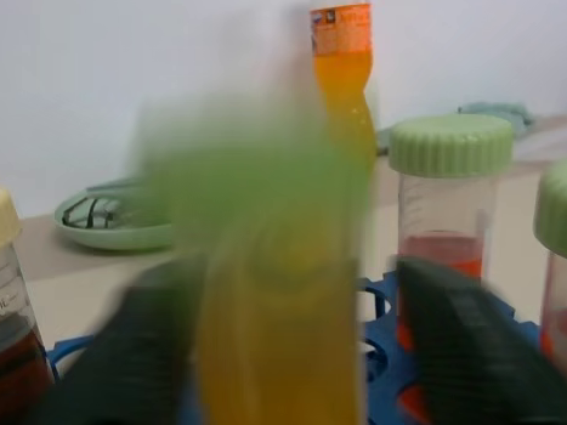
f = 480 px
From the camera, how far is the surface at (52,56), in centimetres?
47.7 cm.
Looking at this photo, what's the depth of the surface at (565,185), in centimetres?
Around 9.4 cm.
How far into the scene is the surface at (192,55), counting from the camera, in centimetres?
It's roughly 52.3 cm from the lens.
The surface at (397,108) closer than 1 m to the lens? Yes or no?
yes
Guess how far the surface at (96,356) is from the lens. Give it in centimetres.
7.0 cm or so.
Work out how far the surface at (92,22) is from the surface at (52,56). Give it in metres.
That's roughly 0.053 m.
